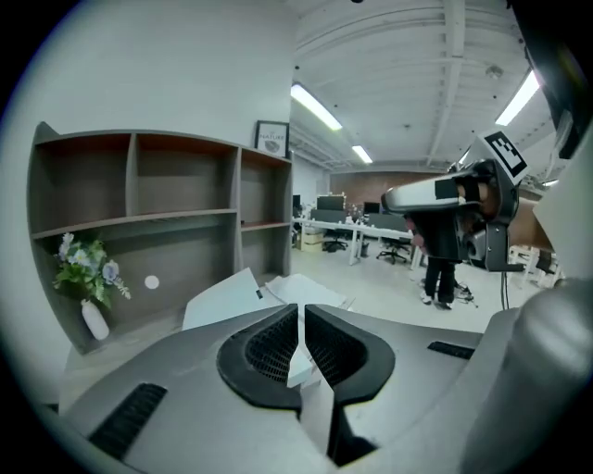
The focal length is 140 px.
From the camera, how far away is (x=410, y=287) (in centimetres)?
171.3

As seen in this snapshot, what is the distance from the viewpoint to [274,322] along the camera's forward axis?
7.7 cm

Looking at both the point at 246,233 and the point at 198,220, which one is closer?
the point at 198,220

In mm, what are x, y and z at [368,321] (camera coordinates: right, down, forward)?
(42, 54, 74)

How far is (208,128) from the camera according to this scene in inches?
15.35

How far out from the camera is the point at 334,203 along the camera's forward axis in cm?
271.4

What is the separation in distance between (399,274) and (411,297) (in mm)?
722

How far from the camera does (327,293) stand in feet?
1.802

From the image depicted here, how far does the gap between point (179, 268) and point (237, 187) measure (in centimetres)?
36.1

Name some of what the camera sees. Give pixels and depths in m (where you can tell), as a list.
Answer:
- folder (227,297)
- sheets (306,290): 0.573 m

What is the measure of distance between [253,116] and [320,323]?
2.547 feet

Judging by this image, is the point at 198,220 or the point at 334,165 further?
the point at 334,165

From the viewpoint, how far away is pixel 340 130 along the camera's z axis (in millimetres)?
2759

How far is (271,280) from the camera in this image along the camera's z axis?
0.654 meters

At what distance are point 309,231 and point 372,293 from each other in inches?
83.89

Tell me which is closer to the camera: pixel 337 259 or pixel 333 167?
pixel 337 259

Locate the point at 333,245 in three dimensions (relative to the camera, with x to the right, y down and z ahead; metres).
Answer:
(0.868, 0.264, 3.630)

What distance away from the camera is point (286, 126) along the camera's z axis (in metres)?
0.558
